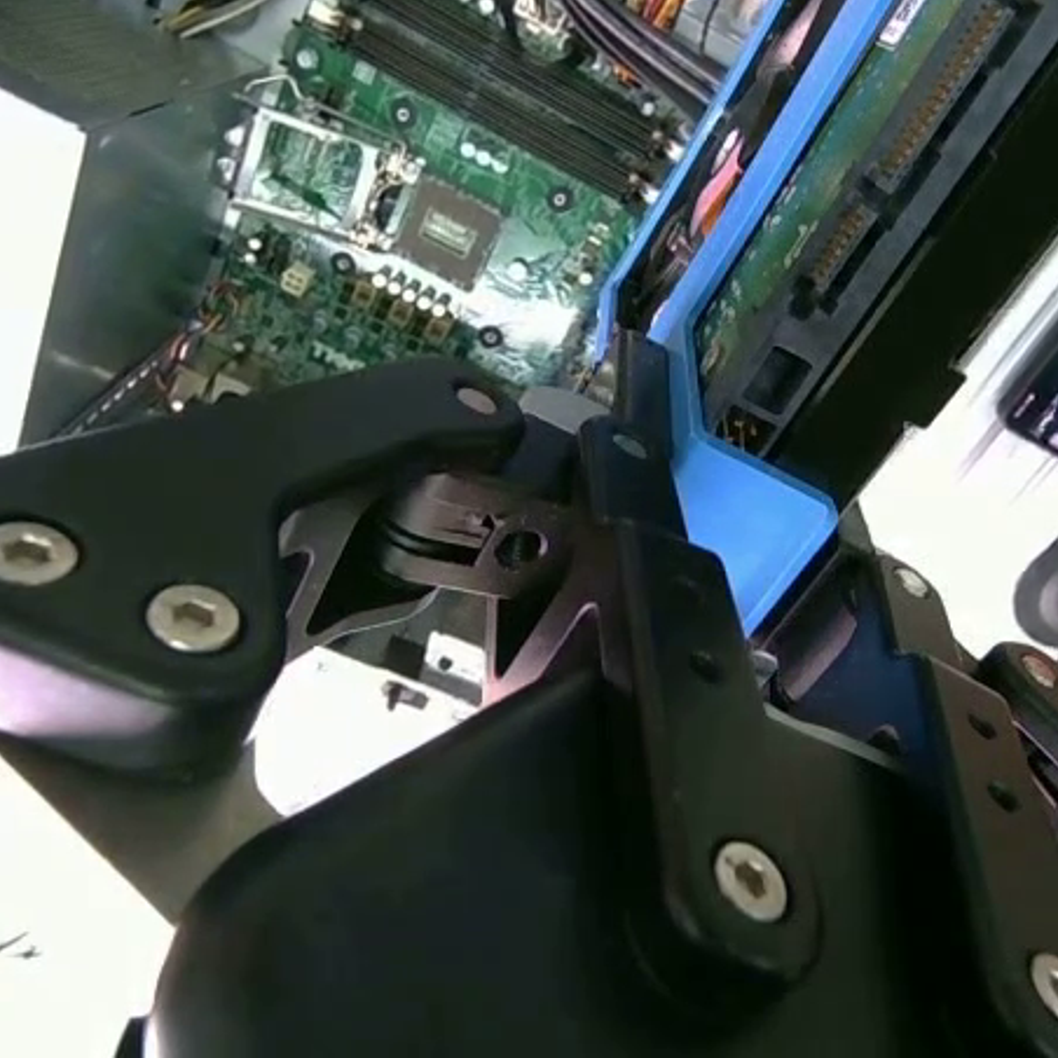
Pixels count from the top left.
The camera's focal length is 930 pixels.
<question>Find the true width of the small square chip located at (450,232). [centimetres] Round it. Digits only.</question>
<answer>4</answer>
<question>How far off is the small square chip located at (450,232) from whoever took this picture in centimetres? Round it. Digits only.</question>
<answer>42</answer>
